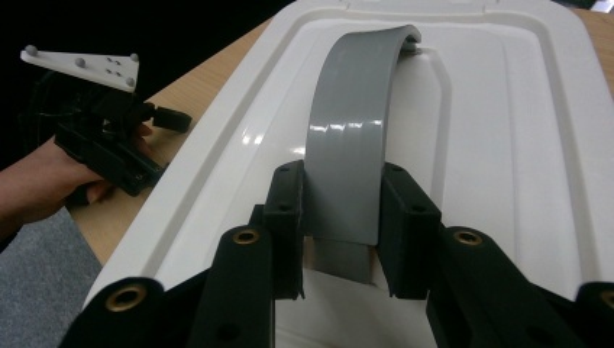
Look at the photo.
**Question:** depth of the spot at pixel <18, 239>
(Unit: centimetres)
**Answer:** It's 115.4 centimetres away.

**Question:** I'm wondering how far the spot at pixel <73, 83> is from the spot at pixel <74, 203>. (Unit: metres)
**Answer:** I get 0.141 metres.

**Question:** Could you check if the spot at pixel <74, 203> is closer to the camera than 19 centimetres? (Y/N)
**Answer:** N

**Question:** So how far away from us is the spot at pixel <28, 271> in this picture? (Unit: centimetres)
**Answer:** It's about 105.7 centimetres away.

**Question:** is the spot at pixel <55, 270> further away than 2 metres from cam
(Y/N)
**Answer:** N

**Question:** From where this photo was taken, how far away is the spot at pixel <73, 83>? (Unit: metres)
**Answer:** Maybe 0.254 metres.

